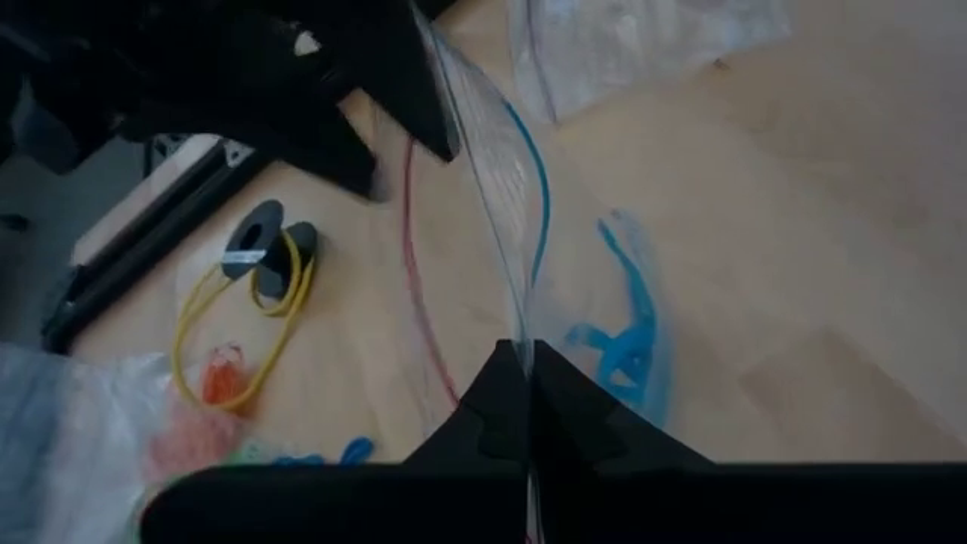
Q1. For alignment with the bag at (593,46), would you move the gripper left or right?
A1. Right

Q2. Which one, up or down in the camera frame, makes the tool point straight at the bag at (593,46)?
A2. Up

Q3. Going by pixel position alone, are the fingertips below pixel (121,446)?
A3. No

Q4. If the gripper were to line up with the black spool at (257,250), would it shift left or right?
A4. Left

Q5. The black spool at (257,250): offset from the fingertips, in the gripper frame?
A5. 0.176 m to the left, 0.047 m down and 0.239 m forward

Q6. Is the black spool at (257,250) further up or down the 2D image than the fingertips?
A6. Up

